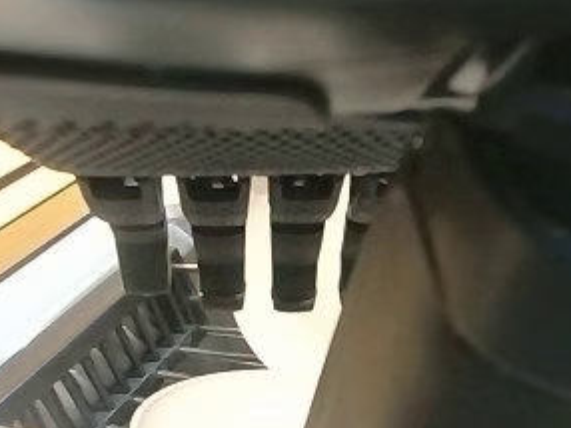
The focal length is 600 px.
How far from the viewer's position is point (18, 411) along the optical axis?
40.0cm

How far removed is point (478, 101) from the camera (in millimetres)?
60

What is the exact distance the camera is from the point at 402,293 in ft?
0.204

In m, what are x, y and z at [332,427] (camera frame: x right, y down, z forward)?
(0.006, 0.025, 0.070)

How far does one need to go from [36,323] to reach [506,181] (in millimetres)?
501

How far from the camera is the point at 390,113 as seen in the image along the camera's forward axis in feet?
0.214

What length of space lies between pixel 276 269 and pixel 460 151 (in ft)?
0.293

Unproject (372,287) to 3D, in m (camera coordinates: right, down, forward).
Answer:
(0.009, 0.008, 0.067)

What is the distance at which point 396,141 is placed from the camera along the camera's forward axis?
7.6 centimetres

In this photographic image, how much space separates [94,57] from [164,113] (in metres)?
0.011

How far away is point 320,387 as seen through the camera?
0.245 ft

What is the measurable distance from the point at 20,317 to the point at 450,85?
0.516 meters

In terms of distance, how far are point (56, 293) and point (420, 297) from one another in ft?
1.764

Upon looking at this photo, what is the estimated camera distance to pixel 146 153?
8.0 cm

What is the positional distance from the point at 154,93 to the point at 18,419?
1.346ft

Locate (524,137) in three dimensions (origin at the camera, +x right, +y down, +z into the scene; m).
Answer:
(0.021, -0.006, 0.058)

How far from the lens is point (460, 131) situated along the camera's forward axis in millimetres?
61

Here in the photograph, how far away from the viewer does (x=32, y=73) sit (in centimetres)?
5.7
